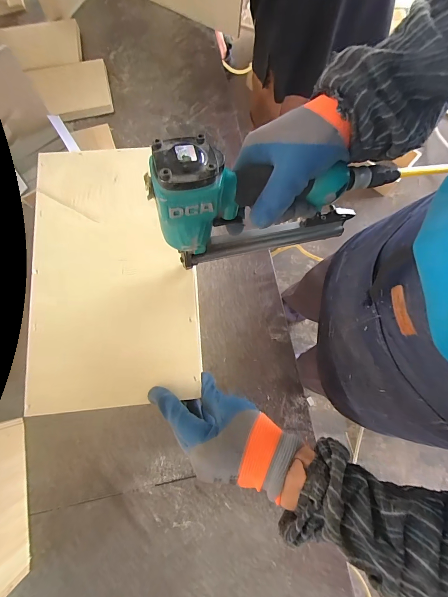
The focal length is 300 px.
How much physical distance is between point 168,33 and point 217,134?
28.1cm

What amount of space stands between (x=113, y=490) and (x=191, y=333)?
0.279 meters

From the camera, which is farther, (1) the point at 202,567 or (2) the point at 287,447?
(1) the point at 202,567

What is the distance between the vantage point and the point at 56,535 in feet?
1.410

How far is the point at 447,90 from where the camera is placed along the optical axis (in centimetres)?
26.2

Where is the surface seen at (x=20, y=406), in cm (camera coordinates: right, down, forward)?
(-32.0, 16.9, 47.3)

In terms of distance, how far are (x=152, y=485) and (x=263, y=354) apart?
25.9cm

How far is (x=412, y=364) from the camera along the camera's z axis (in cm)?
37.8

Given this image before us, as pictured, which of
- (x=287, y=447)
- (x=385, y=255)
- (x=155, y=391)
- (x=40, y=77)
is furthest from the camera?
(x=40, y=77)

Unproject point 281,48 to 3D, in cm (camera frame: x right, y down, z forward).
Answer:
(13.4, -57.9, 69.6)

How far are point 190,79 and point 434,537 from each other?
79.6 centimetres

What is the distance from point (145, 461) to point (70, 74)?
0.715 m

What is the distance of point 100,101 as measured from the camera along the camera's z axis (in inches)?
22.66

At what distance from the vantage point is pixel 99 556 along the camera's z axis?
0.425 meters

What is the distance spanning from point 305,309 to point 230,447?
0.658 m

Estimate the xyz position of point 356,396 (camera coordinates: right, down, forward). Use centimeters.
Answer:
(24.2, 17.9, 54.8)

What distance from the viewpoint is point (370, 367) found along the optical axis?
47.5 cm

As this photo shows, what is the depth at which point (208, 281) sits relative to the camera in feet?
1.687

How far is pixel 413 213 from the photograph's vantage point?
438mm

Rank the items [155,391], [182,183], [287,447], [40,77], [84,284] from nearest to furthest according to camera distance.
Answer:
[182,183], [287,447], [155,391], [84,284], [40,77]

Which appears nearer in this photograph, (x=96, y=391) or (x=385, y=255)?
(x=96, y=391)

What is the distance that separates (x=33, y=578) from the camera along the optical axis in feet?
1.364

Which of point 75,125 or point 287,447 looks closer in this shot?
point 287,447
